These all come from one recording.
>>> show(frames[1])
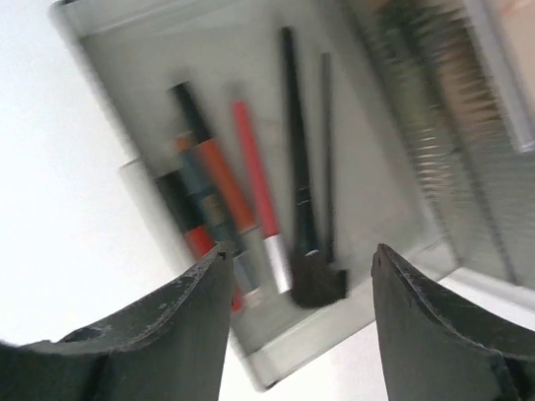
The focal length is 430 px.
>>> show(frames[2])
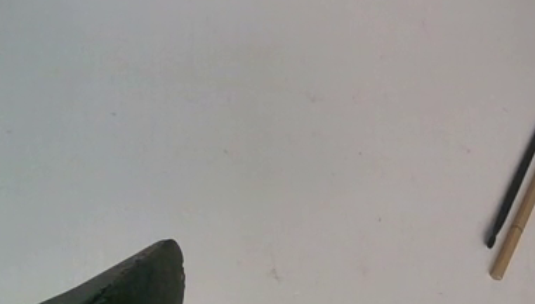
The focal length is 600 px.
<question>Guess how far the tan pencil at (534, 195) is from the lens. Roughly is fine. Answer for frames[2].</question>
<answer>Estimated at 16 inches.</answer>
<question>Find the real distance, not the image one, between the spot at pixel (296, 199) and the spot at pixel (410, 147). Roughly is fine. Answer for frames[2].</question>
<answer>My estimate is 3 inches.</answer>
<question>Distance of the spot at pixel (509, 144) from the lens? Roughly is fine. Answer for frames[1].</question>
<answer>That's 7 inches.</answer>
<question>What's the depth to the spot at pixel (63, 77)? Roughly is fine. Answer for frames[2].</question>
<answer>Depth: 10 inches.</answer>
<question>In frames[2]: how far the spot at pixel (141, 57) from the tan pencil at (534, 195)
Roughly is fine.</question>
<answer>Just about 11 inches.</answer>
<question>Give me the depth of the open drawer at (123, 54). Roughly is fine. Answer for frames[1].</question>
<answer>Looks like 11 inches.</answer>
